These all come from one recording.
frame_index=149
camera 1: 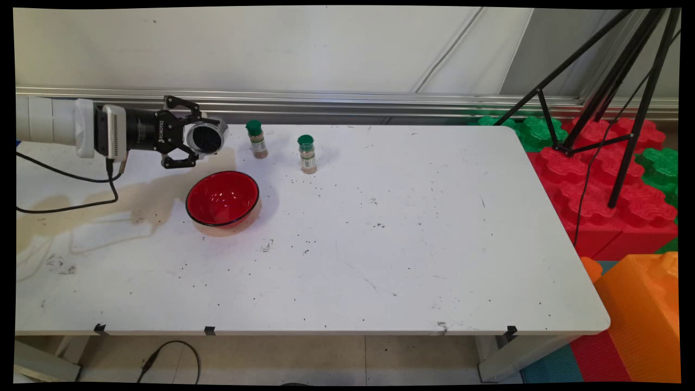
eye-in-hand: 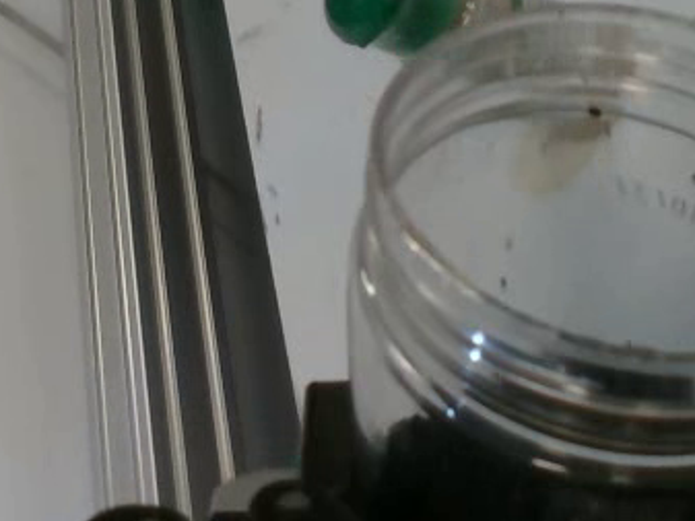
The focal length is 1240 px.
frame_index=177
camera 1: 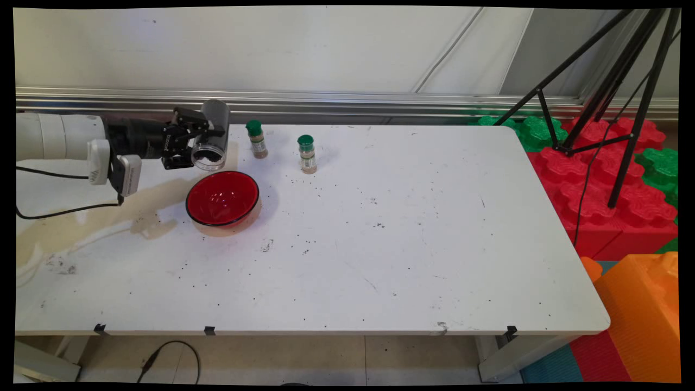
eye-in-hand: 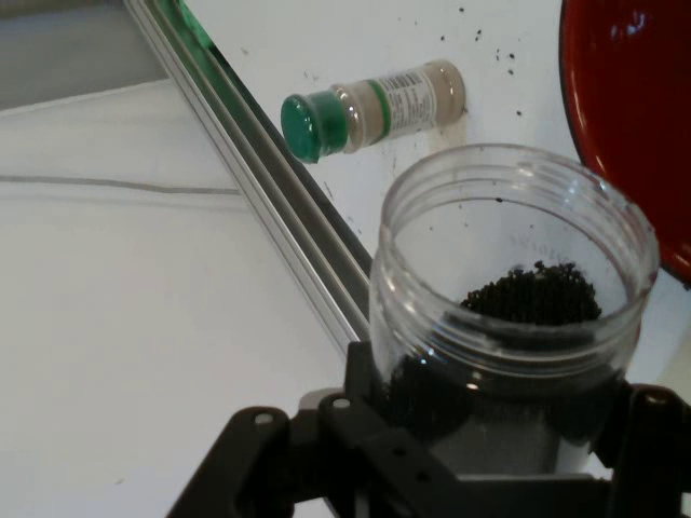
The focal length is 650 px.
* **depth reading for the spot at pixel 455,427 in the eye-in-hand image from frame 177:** 14.3cm
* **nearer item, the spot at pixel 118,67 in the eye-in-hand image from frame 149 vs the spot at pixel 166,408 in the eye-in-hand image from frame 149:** The spot at pixel 166,408 in the eye-in-hand image from frame 149
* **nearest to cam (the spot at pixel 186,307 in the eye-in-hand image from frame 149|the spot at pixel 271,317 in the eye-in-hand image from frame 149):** The spot at pixel 186,307 in the eye-in-hand image from frame 149
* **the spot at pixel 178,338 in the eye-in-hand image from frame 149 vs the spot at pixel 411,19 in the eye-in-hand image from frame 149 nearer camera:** The spot at pixel 411,19 in the eye-in-hand image from frame 149
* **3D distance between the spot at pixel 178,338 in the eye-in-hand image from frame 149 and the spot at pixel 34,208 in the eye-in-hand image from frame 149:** 16.1cm
